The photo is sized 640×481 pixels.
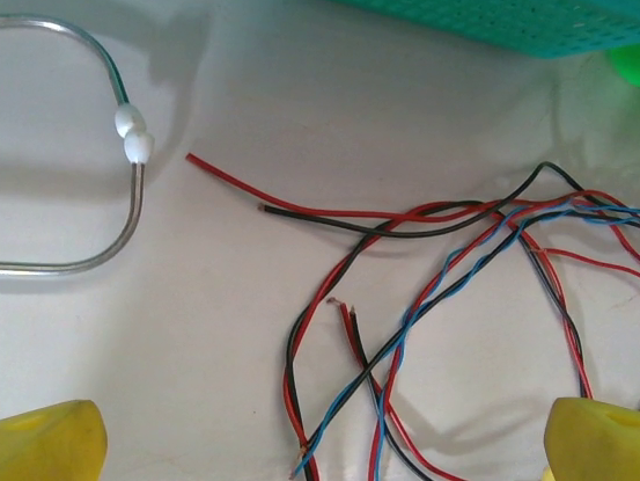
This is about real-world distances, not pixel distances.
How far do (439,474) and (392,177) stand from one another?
0.170 m

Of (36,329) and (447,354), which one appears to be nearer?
(36,329)

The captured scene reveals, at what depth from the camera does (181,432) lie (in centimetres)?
20.1

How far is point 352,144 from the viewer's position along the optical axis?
0.246m

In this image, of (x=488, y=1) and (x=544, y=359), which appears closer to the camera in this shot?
(x=488, y=1)

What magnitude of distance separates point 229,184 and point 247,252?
3.3cm

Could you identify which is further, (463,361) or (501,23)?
(463,361)

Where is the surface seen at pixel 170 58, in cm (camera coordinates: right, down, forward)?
(-6.9, -8.3, 21.0)

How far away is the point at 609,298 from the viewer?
12.86 inches

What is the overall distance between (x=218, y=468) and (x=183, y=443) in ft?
0.069

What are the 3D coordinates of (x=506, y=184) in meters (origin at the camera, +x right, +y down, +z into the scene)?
(0.119, -0.035, 0.291)

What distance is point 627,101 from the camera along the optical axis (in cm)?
34.9

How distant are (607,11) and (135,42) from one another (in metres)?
0.198

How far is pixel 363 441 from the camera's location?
239mm

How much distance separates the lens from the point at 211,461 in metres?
0.206

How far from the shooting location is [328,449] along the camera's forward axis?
0.755 feet

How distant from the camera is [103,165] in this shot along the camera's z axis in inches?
7.65
